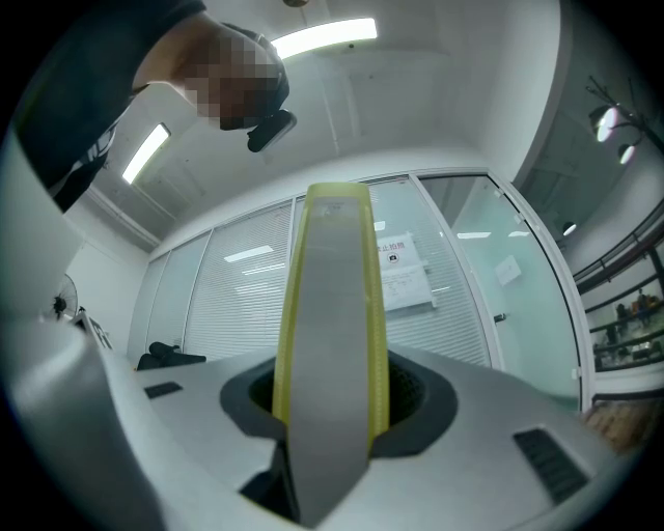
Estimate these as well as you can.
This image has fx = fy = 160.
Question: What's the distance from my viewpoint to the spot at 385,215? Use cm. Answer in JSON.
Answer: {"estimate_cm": 109.9}

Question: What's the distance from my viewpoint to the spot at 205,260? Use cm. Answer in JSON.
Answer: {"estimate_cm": 133.3}

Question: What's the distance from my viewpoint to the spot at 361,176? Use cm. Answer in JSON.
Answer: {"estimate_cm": 135.8}

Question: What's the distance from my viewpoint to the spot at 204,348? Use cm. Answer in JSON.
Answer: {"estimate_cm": 89.1}

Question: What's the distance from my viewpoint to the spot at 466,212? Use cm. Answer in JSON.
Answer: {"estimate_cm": 102.4}

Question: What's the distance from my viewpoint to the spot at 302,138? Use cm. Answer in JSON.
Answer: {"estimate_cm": 160.2}

